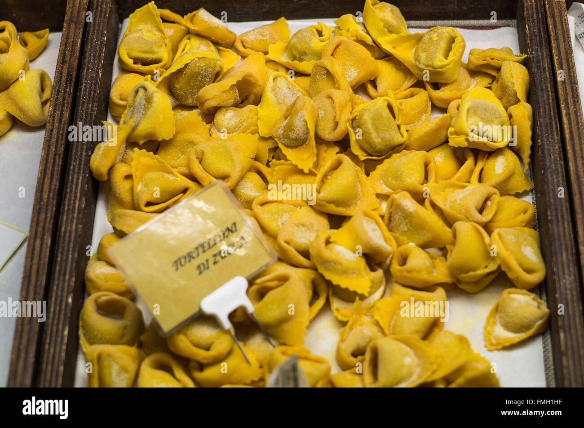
whats closer to the camera the tortelloni located at [428, 52] or the paper tag located at [191, 254]
=> The paper tag
What's the tortelloni located at [428, 52]'s width?
=> 4.8 centimeters
Give me a length estimate for the tortelloni located at [428, 52].
=> 7.4 centimeters
